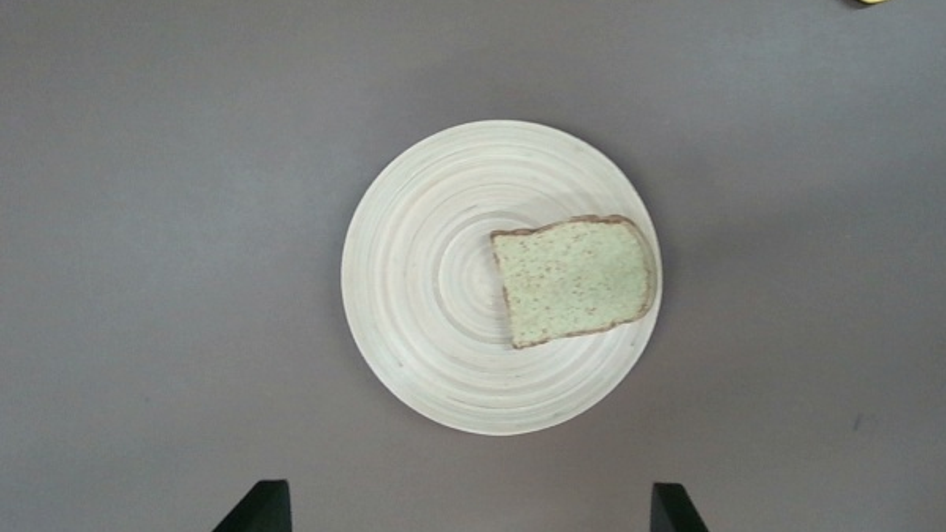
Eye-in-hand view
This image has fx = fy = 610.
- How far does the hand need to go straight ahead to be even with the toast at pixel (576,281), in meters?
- ~0.420 meters
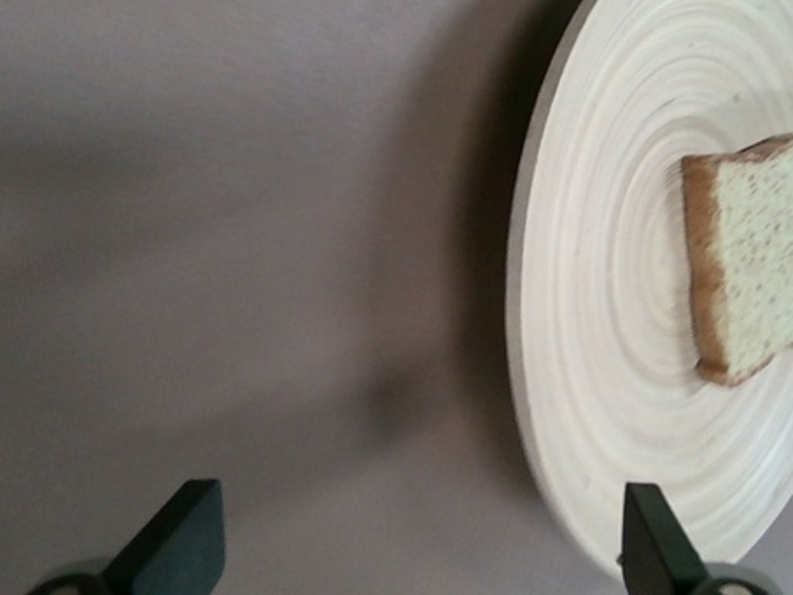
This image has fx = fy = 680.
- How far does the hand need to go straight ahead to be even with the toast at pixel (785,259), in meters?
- ~0.194 meters
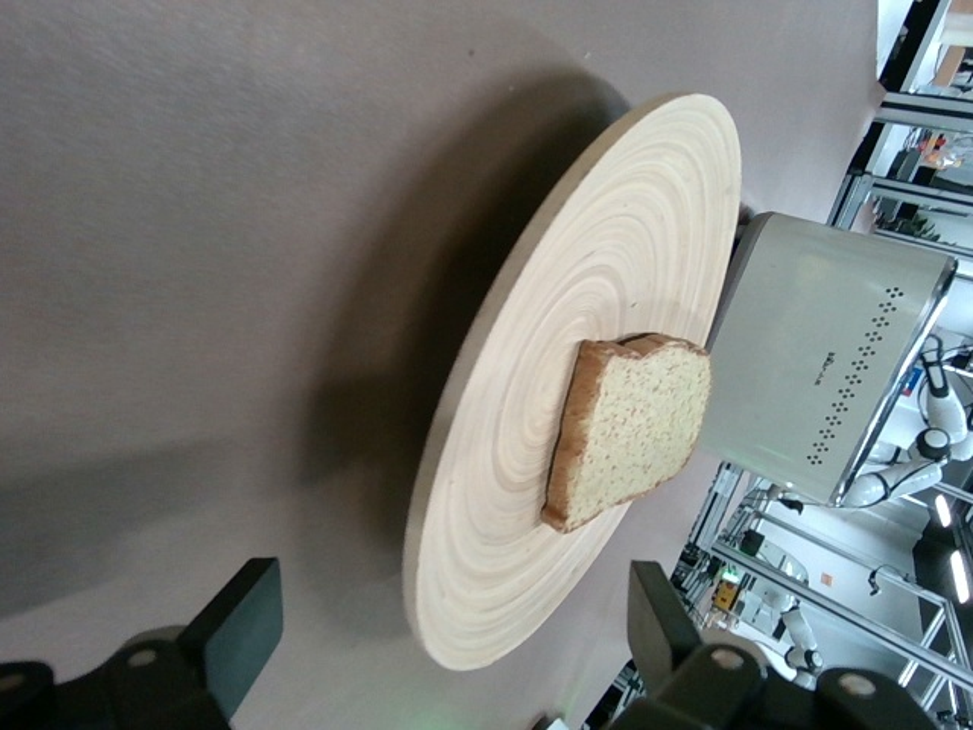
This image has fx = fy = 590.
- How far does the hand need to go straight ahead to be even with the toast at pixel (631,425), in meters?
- ~0.194 meters
